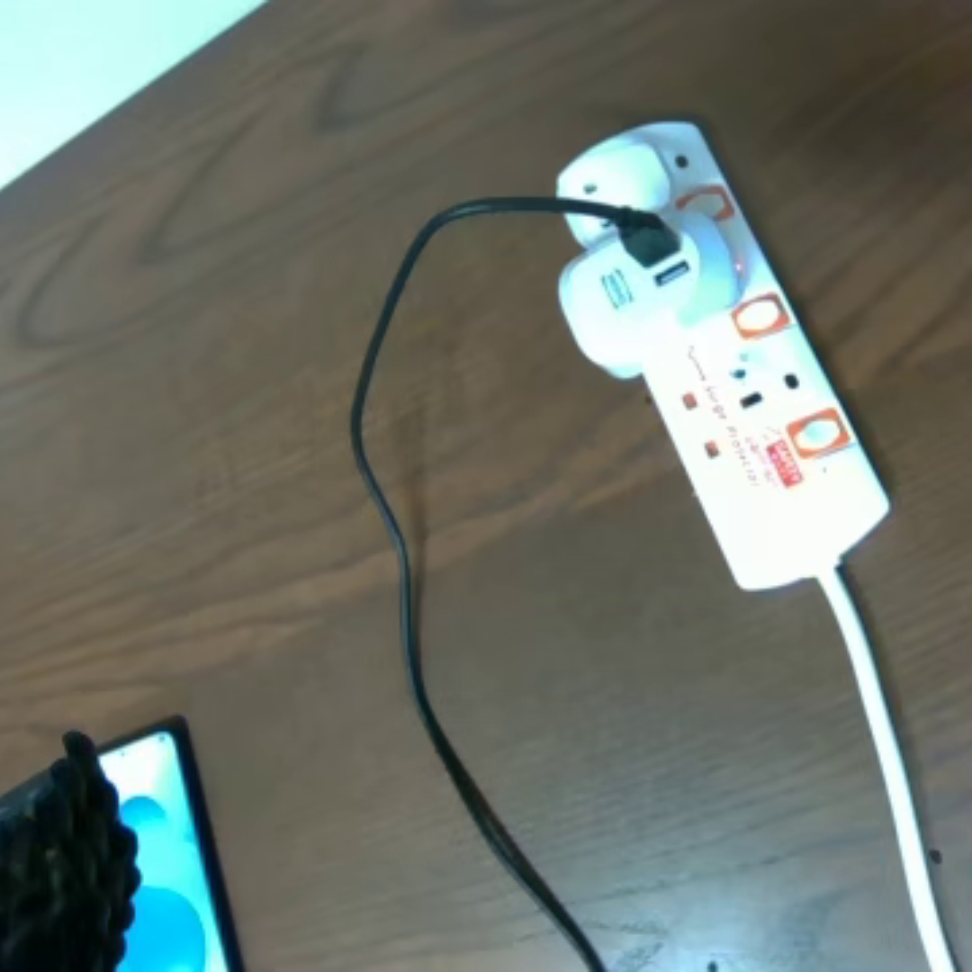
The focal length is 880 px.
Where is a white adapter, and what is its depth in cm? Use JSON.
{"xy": [681, 322], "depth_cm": 33.4}
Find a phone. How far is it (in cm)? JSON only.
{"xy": [184, 930], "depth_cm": 43.7}
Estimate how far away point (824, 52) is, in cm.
38.3
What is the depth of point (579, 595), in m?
0.393
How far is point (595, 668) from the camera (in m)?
0.385
